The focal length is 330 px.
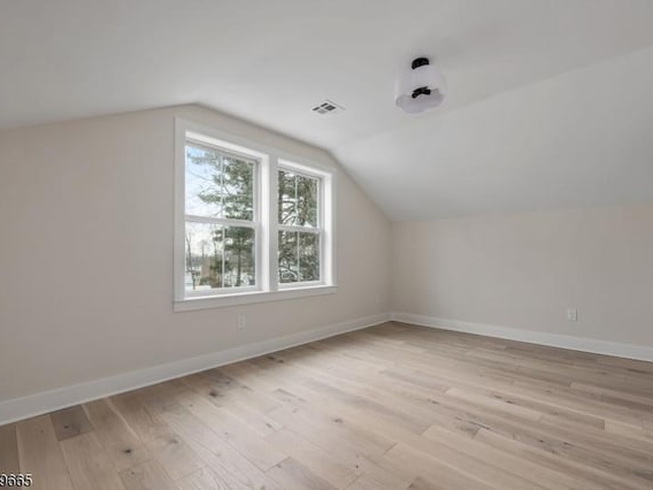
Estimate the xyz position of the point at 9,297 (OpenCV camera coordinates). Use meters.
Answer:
(-1.97, 0.33, 2.14)

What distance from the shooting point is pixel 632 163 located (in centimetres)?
286

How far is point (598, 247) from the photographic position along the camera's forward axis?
11.2 feet

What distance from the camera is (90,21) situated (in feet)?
4.19

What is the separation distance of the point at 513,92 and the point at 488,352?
2.51 m

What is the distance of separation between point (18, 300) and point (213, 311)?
51.9 inches

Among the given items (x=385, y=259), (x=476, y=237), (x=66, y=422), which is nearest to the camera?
(x=66, y=422)

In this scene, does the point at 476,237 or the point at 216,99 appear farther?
the point at 476,237

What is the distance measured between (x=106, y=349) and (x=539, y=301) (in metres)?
4.29

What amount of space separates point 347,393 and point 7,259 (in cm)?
240

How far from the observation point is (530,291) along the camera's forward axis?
383 cm

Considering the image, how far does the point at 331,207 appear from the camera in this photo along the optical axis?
4.33 meters

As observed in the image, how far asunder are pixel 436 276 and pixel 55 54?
4.38m

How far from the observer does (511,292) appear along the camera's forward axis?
3969 millimetres

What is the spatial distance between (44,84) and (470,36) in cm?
236

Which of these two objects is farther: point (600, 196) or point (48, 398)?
point (600, 196)

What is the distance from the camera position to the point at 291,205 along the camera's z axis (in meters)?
4.01

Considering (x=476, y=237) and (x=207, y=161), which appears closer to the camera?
(x=207, y=161)

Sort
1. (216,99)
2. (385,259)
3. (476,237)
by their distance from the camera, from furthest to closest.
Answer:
(385,259), (476,237), (216,99)

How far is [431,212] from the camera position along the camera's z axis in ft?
15.0

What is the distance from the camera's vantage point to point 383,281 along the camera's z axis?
511 cm

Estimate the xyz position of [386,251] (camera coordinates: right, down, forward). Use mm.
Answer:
(962, 100, 5175)

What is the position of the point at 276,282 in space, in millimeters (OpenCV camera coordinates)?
(-534, 407, 3618)
